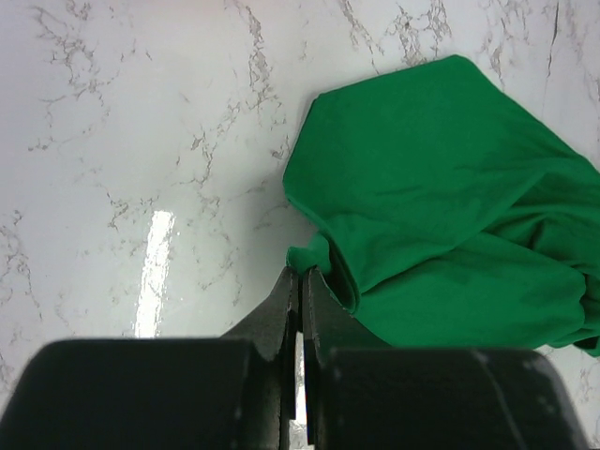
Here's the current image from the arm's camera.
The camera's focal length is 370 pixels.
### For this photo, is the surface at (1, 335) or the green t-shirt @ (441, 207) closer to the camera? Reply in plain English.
The surface at (1, 335) sits closer.

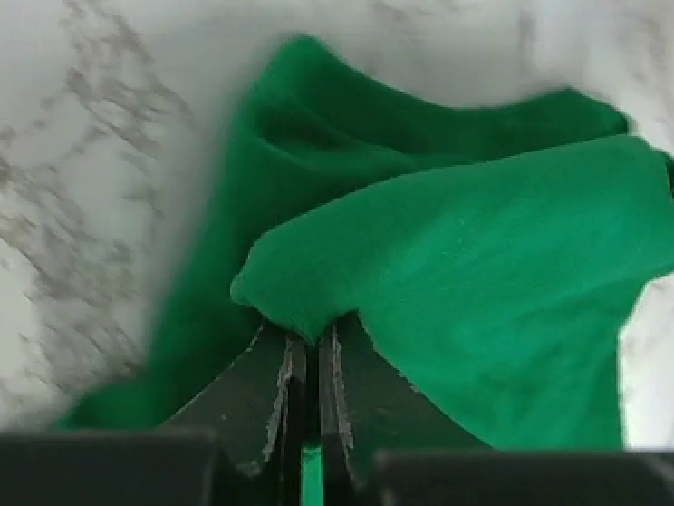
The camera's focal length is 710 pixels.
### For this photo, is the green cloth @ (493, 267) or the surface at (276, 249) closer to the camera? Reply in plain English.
The surface at (276, 249) sits closer.

